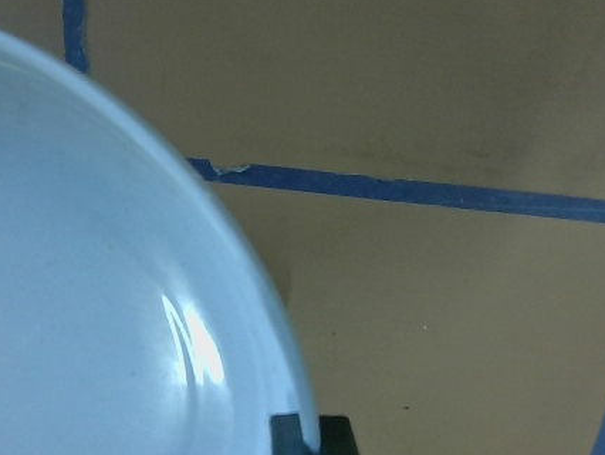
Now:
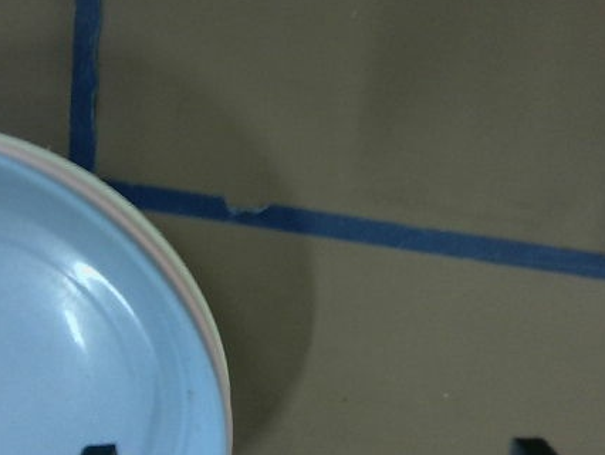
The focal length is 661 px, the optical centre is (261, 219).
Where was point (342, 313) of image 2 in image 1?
[325, 259]
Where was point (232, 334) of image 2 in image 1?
hidden
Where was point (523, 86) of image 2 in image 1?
[473, 43]
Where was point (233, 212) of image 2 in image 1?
[219, 173]
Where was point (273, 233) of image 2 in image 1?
[256, 191]
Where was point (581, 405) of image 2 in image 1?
[551, 334]
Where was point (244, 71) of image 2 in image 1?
[217, 46]
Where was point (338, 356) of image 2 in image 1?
[324, 297]
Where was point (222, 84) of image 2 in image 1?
[198, 59]
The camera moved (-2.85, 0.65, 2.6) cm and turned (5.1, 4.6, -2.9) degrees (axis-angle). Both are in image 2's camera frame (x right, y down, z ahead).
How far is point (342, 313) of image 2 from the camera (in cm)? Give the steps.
Same point in image 1: (325, 259)
Lens distortion: small
With the camera's turn undone = (325, 259) rotated by (-5.1, -4.6, 2.9) degrees = (268, 320)
Shift in x = 268 - 342 = -74 px
Pixels from centre = 268 - 261 = 7 px
Depth = (focal length * move right - pixels from centre * move ahead) / shift = (661 * (-2.85) - 7 * 2.6) / (-74) = (-1883.85 - 18.2) / (-74) = -1902.05 / (-74) = 25.7 cm
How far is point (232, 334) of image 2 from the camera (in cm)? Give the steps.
Same point in image 1: hidden, so can't triangulate
Depth ~ 26.1 cm
